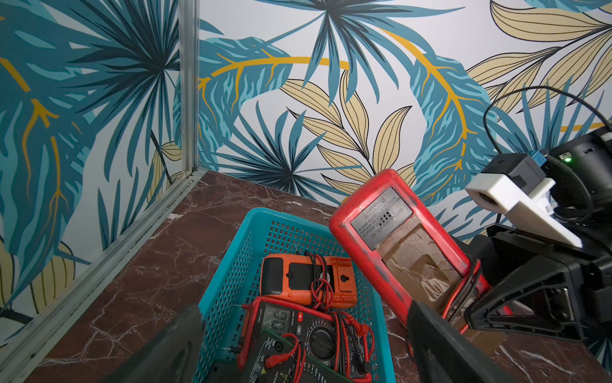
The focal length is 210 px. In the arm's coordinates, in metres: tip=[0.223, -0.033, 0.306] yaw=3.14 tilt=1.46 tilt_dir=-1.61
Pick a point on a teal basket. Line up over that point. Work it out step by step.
Teal basket: pixel (273, 232)
Going straight down, the gripper lands: below the picture
Error right in the picture ≈ 0.009 m
Error up in the picture ≈ 0.281 m
Picture right, in the arm's axes = (cos(yaw), sin(yaw)) = (cos(3.14), sin(3.14)) = (-1.000, 0.002)
Picture up, in the arm's axes = (-sin(yaw), cos(yaw)) = (-0.002, -1.000)
Move = error right × picture right + error up × picture up = 0.009 × (-1.000, 0.002) + 0.281 × (-0.002, -1.000) = (-0.010, -0.281) m
Target = tip + move = (0.223, -0.033) + (-0.010, -0.281) = (0.213, -0.314) m
Distance to move = √((-0.010)² + (-0.281)²) = 0.281 m
Already lined up (within 0.02 m)? 0.281 ≥ 0.02, so no
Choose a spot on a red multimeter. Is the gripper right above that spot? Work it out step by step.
Red multimeter: pixel (383, 213)
Going straight down, the gripper lands: below the picture
Error right in the picture ≈ 0.085 m
Error up in the picture ≈ 0.110 m
Picture right, in the arm's axes = (cos(yaw), sin(yaw)) = (cos(3.14), sin(3.14)) = (-1.000, 0.002)
Picture up, in the arm's axes = (-sin(yaw), cos(yaw)) = (-0.002, -1.000)
Move = error right × picture right + error up × picture up = 0.085 × (-1.000, 0.002) + 0.110 × (-0.002, -1.000) = (-0.085, -0.110) m
Target = tip + move = (0.223, -0.033) + (-0.085, -0.110) = (0.138, -0.143) m
Distance to move = √((-0.085)² + (-0.110)²) = 0.139 m
Lined up (within 0.02 m)? 0.139 ≥ 0.02, so no
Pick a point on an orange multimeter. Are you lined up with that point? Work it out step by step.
Orange multimeter: pixel (287, 274)
Going straight down, the gripper lands: below the picture
Error right in the picture ≈ 0.043 m
Error up in the picture ≈ 0.177 m
Picture right, in the arm's axes = (cos(yaw), sin(yaw)) = (cos(3.14), sin(3.14)) = (-1.000, 0.002)
Picture up, in the arm's axes = (-sin(yaw), cos(yaw)) = (-0.002, -1.000)
Move = error right × picture right + error up × picture up = 0.043 × (-1.000, 0.002) + 0.177 × (-0.002, -1.000) = (-0.043, -0.177) m
Target = tip + move = (0.223, -0.033) + (-0.043, -0.177) = (0.180, -0.210) m
Distance to move = √((-0.043)² + (-0.177)²) = 0.182 m
Lined up (within 0.02 m)? 0.182 ≥ 0.02, so no
